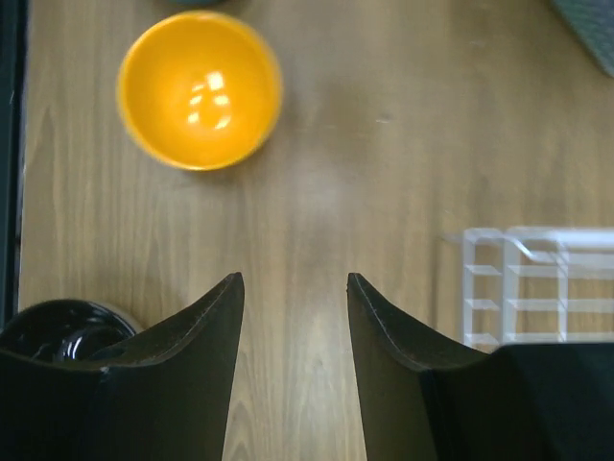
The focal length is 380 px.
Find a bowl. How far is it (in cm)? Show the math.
Position in the image: (199, 81)
Edge pixels: (117, 90), (281, 90)
Size in the image = 281 - 117 = 164 px
True size ~ 12.1 cm
Depth = focal length * true size / size in the image = 380 * 12.1 / 164 = 28.0 cm
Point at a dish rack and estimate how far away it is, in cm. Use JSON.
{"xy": [566, 254], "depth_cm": 34.7}
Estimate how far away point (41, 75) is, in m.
0.321
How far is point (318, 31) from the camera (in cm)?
33.8
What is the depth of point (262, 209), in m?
0.330
